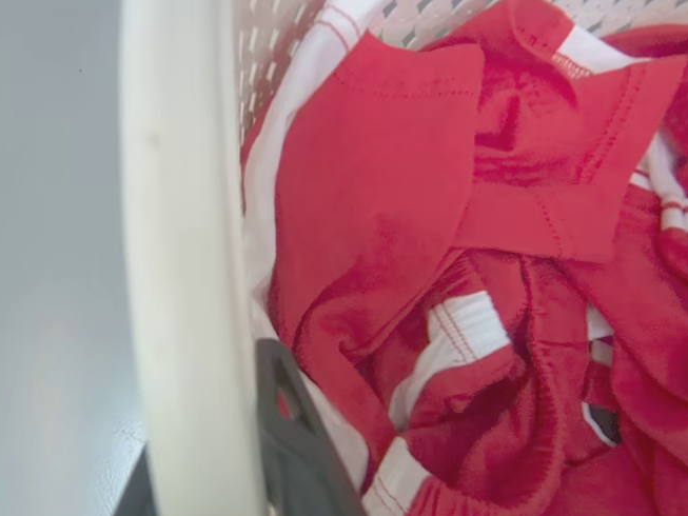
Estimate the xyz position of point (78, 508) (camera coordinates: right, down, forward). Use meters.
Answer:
(-0.105, 0.100, 0.183)

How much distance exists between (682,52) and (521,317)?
0.129 metres

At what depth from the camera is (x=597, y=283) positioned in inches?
8.09

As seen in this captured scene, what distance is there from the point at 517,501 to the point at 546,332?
2.43 inches

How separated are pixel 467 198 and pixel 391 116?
0.121ft

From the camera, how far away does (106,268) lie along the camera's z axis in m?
0.199

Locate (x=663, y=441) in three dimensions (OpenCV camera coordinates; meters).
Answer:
(0.109, 0.064, 0.191)

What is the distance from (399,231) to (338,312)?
0.033 metres

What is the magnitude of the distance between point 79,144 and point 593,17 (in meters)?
0.208

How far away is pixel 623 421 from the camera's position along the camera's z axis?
0.701 ft

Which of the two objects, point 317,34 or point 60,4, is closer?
point 317,34

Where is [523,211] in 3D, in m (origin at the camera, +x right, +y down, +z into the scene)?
(0.059, -0.015, 0.191)

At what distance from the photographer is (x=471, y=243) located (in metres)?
0.186

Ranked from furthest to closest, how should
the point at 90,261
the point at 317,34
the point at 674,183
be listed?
1. the point at 674,183
2. the point at 90,261
3. the point at 317,34

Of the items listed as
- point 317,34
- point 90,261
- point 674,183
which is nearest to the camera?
point 317,34

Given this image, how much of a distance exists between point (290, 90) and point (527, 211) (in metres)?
0.090

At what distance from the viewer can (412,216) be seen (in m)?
0.179

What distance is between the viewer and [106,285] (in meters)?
0.198

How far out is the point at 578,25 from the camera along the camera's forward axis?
227 millimetres

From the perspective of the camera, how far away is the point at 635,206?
23.3 centimetres

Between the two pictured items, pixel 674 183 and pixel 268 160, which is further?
pixel 674 183

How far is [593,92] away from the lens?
21.0 centimetres
